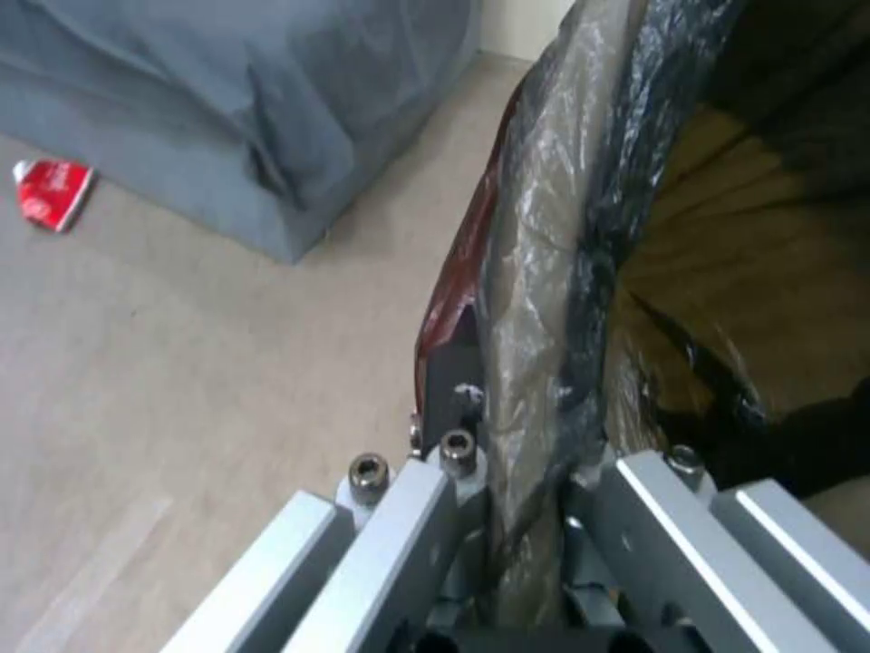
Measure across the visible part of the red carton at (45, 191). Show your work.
Real size ≈ 13.1 cm
Edge pixels: (31, 222), (60, 160)
Size in the image = √((60 − 31)² + (222 − 160)²) = 68 px
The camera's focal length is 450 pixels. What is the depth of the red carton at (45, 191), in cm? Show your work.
Depth = focal length × real size ÷ size in the image = 450 × 13.1 ÷ 68 = 86.7 cm
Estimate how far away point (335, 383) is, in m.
0.619
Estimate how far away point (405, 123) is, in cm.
94.1
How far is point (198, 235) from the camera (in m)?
0.822
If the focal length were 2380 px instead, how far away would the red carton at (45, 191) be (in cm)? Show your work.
Depth = focal length × real size ÷ size in the image = 2380 × 13.1 ÷ 68 = 458.5 cm
